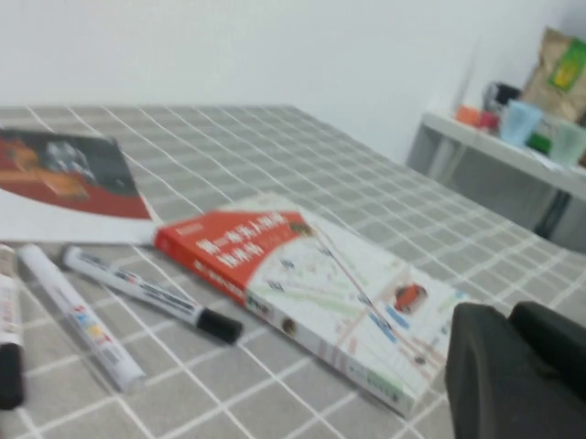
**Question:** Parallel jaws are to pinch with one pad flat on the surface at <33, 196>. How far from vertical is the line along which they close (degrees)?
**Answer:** 0

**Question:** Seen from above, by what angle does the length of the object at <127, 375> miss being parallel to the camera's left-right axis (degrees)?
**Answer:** 45

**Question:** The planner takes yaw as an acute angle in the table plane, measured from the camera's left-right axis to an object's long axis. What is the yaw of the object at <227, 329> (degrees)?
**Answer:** 19

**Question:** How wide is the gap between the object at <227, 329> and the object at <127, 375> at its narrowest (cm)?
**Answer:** 1.3

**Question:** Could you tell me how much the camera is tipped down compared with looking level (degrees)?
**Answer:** 26

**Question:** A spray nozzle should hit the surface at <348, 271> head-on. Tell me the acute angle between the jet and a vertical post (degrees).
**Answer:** 1

